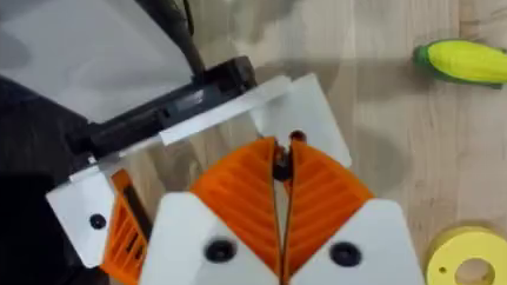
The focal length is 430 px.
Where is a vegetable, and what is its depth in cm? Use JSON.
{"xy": [467, 61], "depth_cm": 36.5}
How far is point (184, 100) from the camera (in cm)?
22.2
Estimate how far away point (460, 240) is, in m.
0.405
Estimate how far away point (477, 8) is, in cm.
38.7
